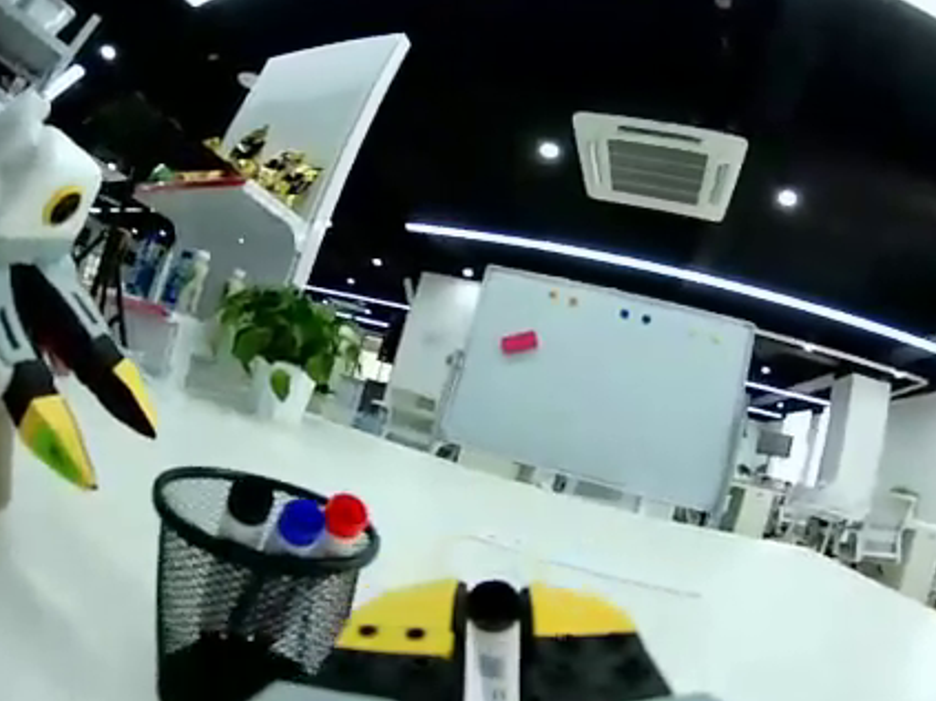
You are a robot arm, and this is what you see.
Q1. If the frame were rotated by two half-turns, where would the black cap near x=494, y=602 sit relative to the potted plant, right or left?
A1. right

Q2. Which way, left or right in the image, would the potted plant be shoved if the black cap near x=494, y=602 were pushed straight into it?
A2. left

